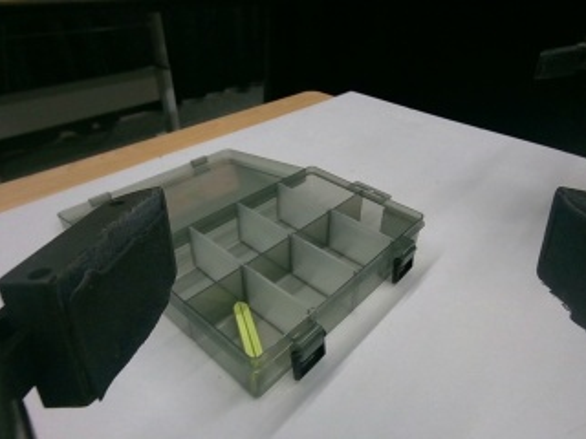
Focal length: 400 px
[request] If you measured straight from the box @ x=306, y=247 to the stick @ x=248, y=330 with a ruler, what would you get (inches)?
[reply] about 2.9 inches
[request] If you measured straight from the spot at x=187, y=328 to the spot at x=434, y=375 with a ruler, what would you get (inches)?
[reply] about 6.5 inches
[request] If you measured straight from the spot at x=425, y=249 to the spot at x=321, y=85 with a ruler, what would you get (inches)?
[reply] about 56.0 inches
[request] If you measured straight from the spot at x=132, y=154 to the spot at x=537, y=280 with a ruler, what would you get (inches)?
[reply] about 19.3 inches
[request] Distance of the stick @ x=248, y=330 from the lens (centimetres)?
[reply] about 27.5 centimetres
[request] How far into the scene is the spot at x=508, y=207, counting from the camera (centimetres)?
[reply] about 41.9 centimetres
